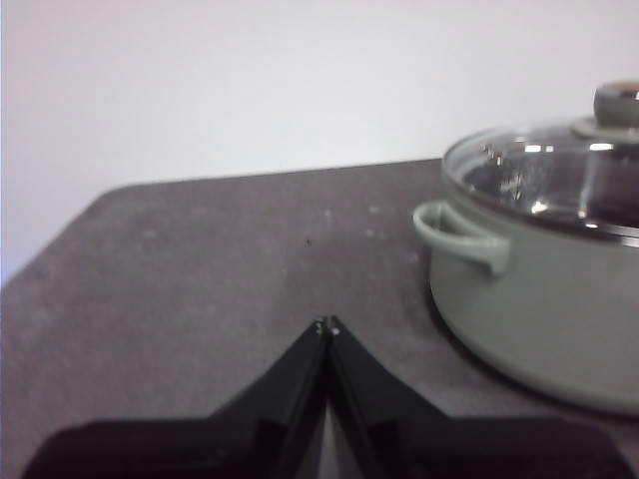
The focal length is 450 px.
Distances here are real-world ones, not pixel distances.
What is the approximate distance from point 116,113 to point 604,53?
0.806m

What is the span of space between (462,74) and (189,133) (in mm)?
467

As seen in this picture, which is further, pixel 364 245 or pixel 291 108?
pixel 291 108

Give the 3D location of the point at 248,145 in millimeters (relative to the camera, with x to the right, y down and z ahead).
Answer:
(-137, -164, 784)

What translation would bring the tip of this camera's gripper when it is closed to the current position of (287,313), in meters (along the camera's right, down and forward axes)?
(-0.038, 0.043, 0.293)

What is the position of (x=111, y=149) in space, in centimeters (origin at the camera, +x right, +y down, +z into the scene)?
(-36.3, -15.3, 76.6)

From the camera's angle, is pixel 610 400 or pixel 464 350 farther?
pixel 464 350

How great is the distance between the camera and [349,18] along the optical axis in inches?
27.68

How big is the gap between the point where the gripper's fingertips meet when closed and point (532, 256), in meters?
0.177

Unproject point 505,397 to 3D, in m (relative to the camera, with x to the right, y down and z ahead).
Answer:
(0.125, 0.111, 0.319)

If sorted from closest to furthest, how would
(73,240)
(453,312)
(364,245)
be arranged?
(453,312) → (364,245) → (73,240)

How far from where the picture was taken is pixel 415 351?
14.45 inches

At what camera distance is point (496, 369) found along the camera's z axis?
1.070 feet

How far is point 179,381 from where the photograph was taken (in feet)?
1.173

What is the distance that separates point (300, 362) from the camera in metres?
0.101

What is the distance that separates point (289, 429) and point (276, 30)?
0.727 meters

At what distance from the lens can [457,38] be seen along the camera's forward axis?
2.384 feet

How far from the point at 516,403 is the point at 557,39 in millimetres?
653

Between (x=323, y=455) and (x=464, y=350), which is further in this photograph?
(x=464, y=350)

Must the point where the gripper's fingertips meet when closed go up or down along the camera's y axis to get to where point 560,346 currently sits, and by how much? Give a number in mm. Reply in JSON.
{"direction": "down", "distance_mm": 37}

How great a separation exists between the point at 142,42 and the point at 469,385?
67.3 cm

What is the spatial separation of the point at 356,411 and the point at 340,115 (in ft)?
2.409

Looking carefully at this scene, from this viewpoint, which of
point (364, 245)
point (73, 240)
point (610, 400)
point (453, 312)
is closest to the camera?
point (610, 400)

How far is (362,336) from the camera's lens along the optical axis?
38.9cm

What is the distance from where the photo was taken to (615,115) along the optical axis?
0.970 ft

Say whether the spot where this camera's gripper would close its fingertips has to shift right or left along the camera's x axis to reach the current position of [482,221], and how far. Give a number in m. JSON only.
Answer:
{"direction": "right", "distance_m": 0.098}

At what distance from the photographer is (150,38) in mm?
697
